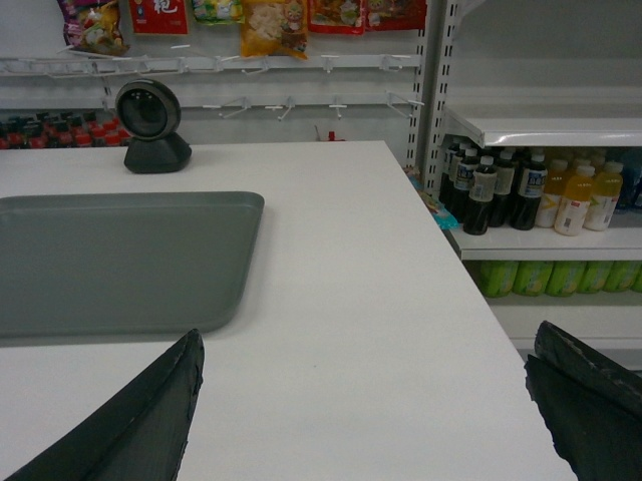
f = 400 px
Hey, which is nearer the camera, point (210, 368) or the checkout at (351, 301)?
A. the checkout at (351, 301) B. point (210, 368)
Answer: B
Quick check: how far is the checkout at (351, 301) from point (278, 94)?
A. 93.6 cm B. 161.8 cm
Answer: A
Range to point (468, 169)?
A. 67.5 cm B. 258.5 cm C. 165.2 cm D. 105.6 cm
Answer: D
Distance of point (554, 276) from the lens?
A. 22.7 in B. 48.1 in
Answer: B
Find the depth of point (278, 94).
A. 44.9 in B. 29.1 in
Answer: A
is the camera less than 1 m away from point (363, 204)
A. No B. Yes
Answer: B
